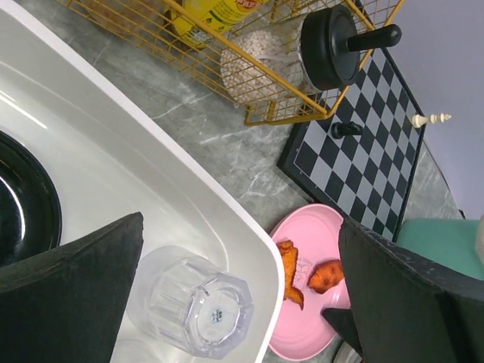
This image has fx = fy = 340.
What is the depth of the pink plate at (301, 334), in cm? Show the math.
True size ≈ 20.4 cm
Edge pixels: (309, 358), (311, 205)
Size in pixels = √((311 − 309)² + (358 − 205)²) = 153 px
Depth = focal length × true size / size in pixels = 340 × 20.4 / 153 = 45.3 cm
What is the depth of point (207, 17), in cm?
24.9
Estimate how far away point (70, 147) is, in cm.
26.7
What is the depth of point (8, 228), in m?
0.229
